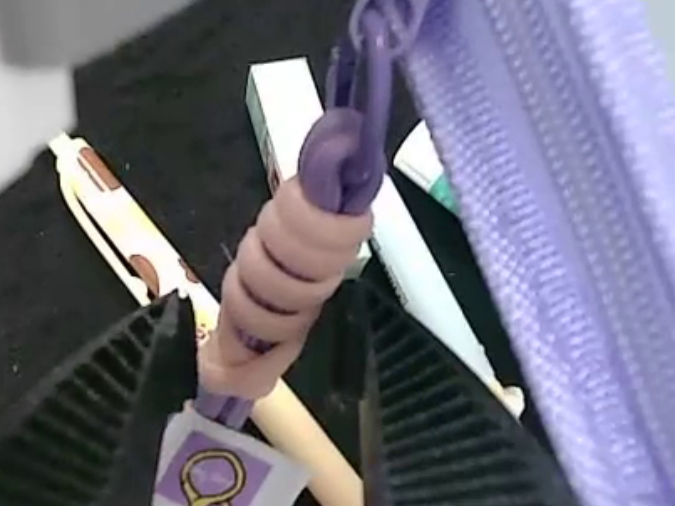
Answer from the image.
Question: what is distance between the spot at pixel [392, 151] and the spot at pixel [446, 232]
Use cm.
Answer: 2.9 cm

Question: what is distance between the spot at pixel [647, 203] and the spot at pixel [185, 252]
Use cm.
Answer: 13.5 cm

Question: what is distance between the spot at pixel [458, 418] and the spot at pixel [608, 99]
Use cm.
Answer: 4.4 cm

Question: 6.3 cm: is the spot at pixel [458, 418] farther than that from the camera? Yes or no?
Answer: Yes

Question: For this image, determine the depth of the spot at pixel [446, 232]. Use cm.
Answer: 21.7 cm

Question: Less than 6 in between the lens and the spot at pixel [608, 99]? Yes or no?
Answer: Yes

